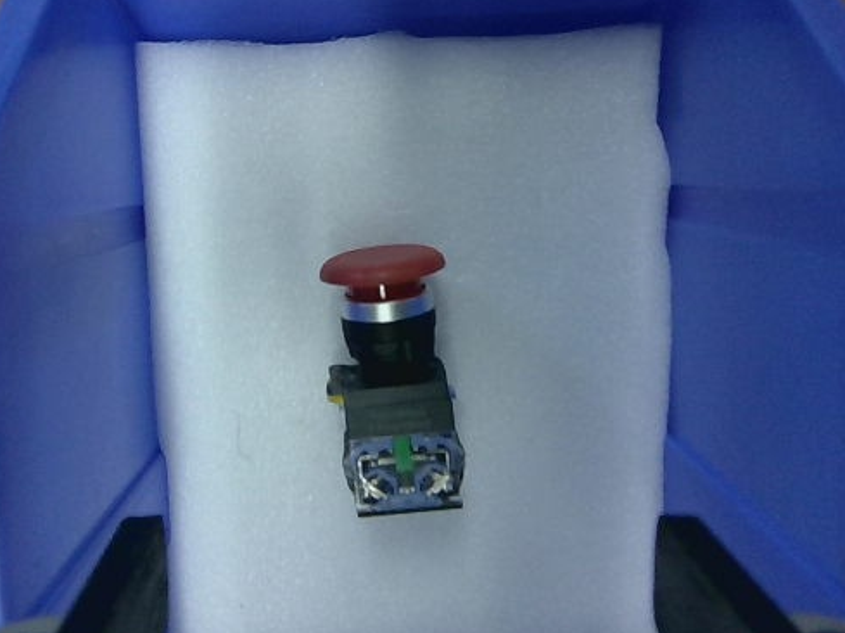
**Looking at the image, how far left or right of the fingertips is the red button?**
About 0.7 cm left, I think.

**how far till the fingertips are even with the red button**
Still 7.5 cm.

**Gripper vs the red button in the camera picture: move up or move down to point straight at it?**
Go up.

